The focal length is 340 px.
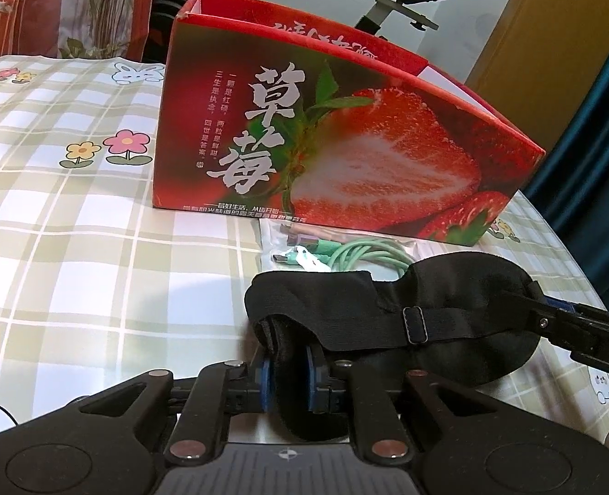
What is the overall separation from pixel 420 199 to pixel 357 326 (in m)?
0.13

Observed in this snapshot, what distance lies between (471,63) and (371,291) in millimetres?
858

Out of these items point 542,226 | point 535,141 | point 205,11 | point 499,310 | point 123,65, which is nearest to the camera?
point 499,310

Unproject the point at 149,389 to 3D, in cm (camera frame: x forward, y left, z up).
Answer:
(7.9, 4.2, -3.8)

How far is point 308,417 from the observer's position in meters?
0.13

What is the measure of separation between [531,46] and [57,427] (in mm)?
940

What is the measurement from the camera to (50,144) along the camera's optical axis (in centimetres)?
22.0

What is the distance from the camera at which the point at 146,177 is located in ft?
0.75

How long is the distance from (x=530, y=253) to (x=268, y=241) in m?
0.36

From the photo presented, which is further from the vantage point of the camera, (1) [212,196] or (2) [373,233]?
(2) [373,233]

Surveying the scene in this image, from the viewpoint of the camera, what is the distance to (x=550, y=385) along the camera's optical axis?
0.22 meters

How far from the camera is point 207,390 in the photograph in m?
0.08

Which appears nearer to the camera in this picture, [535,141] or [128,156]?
[128,156]

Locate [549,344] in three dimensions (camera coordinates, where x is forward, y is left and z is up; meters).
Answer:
(0.257, -0.236, -0.089)

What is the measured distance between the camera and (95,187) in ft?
0.67

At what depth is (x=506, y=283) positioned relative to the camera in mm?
206

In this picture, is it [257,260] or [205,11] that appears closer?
[257,260]

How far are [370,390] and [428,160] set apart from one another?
0.618 ft

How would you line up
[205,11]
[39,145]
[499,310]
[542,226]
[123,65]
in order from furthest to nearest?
[542,226], [123,65], [205,11], [39,145], [499,310]

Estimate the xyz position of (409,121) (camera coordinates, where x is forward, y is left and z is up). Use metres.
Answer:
(0.200, -0.067, 0.080)

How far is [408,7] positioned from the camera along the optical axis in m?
1.04

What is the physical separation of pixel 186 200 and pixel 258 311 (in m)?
0.11

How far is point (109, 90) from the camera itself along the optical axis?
0.32 meters
